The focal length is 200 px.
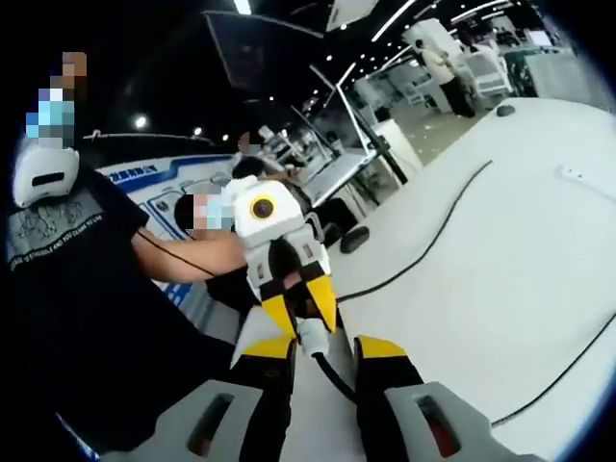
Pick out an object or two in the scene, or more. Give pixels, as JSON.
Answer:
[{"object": "black cable", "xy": [327, 368]}]

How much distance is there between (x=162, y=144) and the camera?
2.150m

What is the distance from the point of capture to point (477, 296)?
222 mm

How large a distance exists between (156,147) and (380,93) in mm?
4864

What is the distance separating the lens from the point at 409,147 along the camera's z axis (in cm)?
178.4

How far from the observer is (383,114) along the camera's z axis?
413.7 centimetres

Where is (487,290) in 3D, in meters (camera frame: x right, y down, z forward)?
(0.251, 0.075, 0.215)

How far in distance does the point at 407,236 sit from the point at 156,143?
130.19 inches

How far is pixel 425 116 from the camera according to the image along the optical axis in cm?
332.3

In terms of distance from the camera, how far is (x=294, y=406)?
9.47 inches

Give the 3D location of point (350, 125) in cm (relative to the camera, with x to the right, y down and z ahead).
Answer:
(10.5, -35.3, 55.8)

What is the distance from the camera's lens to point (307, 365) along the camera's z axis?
326 millimetres

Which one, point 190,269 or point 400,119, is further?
point 400,119

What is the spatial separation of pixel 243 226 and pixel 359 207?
1702mm

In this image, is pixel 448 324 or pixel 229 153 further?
pixel 229 153

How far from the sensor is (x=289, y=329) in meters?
0.157

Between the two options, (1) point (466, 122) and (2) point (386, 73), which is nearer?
(1) point (466, 122)

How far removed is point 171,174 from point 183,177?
0.205 m
